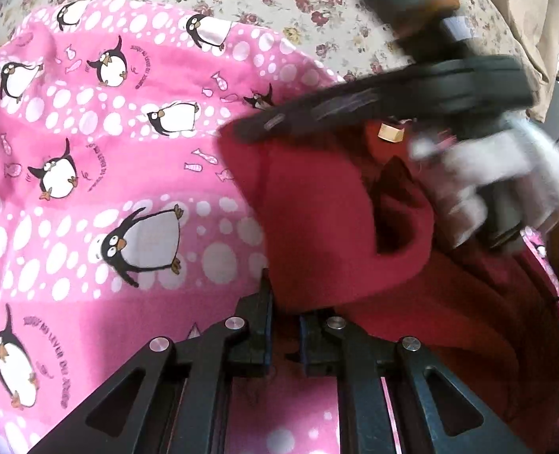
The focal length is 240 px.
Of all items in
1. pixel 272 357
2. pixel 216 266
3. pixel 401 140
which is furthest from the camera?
pixel 401 140

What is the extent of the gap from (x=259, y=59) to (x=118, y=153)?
6.91 inches

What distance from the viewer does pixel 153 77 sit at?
0.19 meters

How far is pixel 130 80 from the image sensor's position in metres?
0.18

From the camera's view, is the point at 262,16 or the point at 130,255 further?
the point at 262,16

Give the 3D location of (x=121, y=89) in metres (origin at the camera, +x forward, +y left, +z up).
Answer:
(0.179, 0.160, 0.137)

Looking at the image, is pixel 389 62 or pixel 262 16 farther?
pixel 389 62

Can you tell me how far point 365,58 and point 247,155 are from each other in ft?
0.88

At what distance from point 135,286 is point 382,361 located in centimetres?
11.1

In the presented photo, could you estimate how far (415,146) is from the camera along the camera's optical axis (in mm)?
92

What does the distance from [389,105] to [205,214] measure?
11.4 cm

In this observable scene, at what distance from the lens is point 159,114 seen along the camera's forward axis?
19.4 centimetres

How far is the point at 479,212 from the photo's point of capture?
0.11m

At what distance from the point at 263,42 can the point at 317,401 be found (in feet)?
1.00

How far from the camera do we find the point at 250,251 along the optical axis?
0.14 meters

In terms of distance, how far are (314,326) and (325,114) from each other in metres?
0.08

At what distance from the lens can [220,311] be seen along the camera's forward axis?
4.26 inches

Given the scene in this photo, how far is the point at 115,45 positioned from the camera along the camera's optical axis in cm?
15.7

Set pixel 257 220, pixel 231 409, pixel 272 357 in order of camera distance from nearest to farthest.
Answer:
pixel 231 409
pixel 272 357
pixel 257 220

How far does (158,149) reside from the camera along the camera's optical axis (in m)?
0.17

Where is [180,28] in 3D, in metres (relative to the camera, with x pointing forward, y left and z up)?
(0.180, 0.106, 0.210)

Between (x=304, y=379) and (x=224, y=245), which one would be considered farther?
(x=224, y=245)

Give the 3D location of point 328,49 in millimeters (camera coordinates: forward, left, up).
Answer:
(258, -65, 236)
